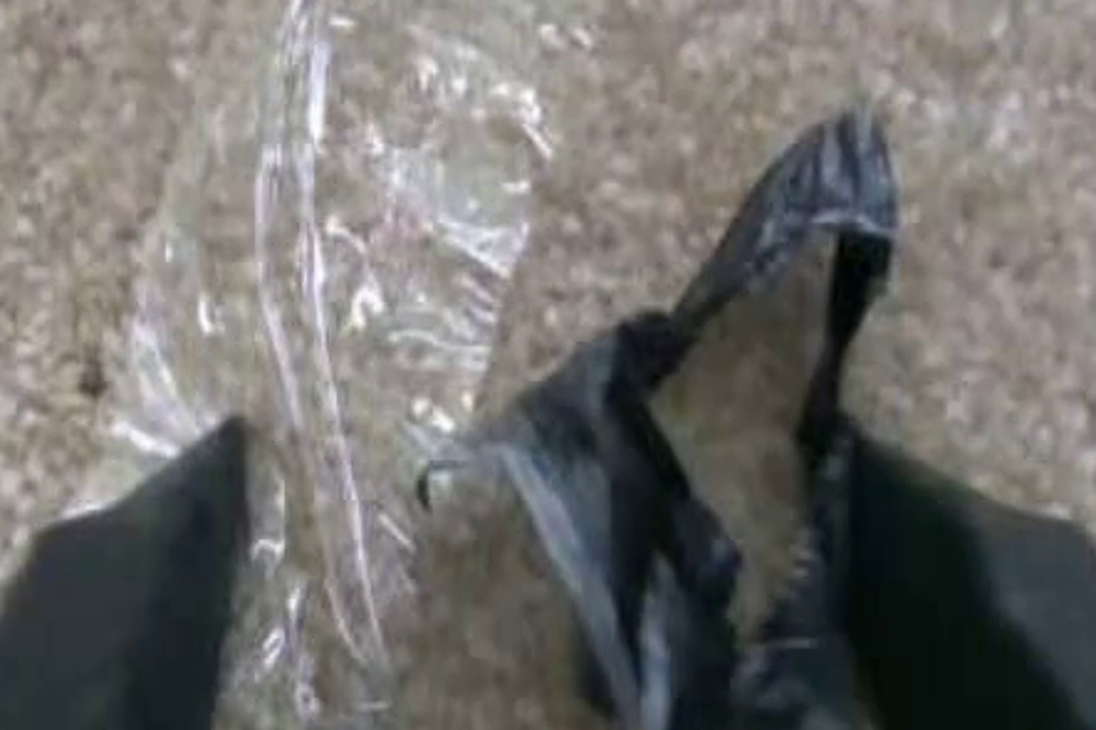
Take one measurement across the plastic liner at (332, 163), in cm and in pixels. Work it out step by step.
True size ≈ 3.9 cm
Opposite edges: (197, 119), (528, 228)
Apparent size = √((528 - 197)² + (228 - 119)²) = 348 px
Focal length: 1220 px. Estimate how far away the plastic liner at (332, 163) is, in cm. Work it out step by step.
Distance from the camera = focal length · true size / apparent size = 1220 · 3.9 / 348 = 13.7 cm
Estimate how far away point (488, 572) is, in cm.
13.1
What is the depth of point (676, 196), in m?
0.14
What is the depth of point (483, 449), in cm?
13.3
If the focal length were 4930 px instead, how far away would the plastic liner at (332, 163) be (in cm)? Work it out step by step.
Distance from the camera = focal length · true size / apparent size = 4930 · 3.9 / 348 = 55.2 cm
